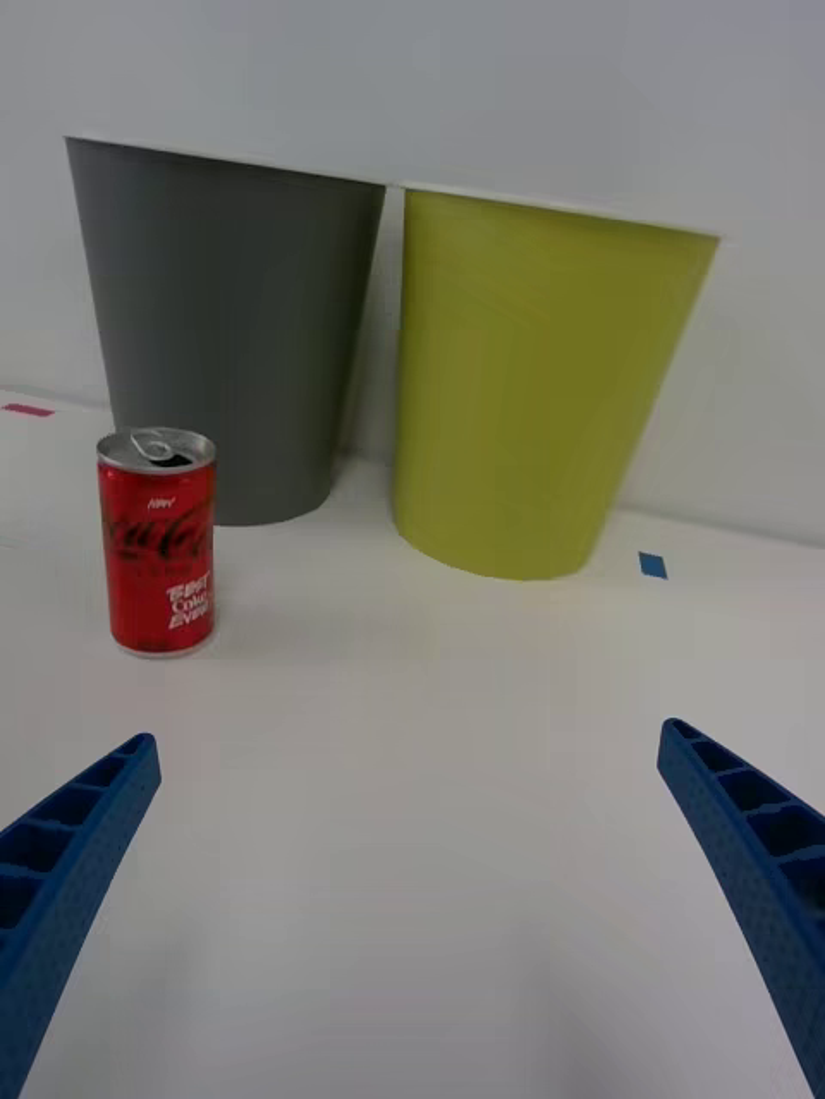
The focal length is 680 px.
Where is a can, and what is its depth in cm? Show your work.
Pixel: (157, 541)
Opposite edges: (156, 428), (156, 653)
Size in the image = 653 - 428 = 225 px
Physical size ≈ 11.1 cm
Distance from the camera = focal length * physical size / size in the image = 680 * 11.1 / 225 = 33.5 cm
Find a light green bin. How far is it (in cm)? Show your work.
Pixel: (535, 395)
Opposite edges: (504, 577), (563, 211)
Size in the image = sqrt((563 - 504)^2 + (577 - 211)^2) = 371 px
Physical size ≈ 22.7 cm
Distance from the camera = focal length * physical size / size in the image = 680 * 22.7 / 371 = 41.6 cm
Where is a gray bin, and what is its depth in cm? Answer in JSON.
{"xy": [224, 325], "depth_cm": 40.1}
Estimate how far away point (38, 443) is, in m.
0.555
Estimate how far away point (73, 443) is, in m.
0.566
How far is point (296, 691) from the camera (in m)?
0.334
